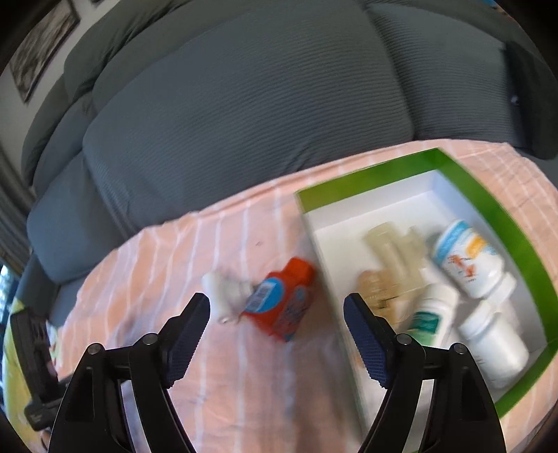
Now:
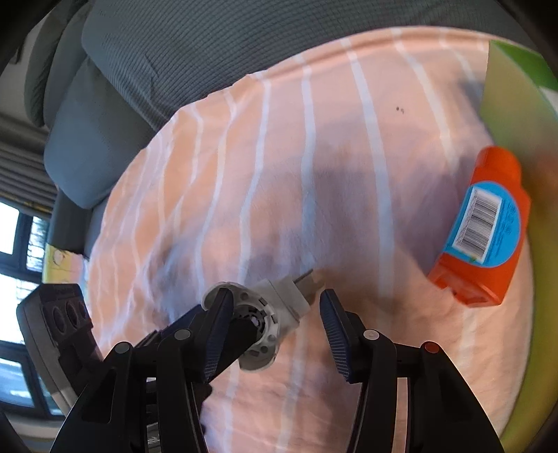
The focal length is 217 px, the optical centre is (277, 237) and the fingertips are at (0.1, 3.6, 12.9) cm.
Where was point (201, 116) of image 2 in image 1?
[158, 238]
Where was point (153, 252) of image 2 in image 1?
[121, 325]
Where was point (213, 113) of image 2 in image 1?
[166, 237]
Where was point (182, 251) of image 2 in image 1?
[141, 325]
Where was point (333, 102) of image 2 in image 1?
[230, 238]
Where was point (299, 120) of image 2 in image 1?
[212, 249]
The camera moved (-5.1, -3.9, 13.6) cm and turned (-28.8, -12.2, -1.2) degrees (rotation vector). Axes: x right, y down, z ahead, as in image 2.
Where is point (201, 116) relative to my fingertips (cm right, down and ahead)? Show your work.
Same point in image 1: (158, 238)
Lens distortion: too large to triangulate
Depth ~ 25.2 cm
Right of the camera ~ -10.5 cm
Down from the camera ~ -16.7 cm
Offset = (right, down, depth) - fingertips = (-10.5, -16.7, 25.2) - (0.1, 3.6, 12.9) = (-10.6, -20.3, 12.3) cm
If I closed now, would that point be between the fingertips? no
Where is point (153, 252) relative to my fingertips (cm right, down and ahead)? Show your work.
Same point in image 1: (121, 325)
Lens distortion: too large to triangulate
Depth ~ 25.0 cm
Right of the camera ~ -16.2 cm
Down from the camera ~ 2.0 cm
Offset = (right, down, depth) - fingertips = (-16.2, 2.0, 25.0) - (0.1, 3.6, 12.9) = (-16.3, -1.6, 12.1) cm
If I closed now, would that point be between the fingertips? no
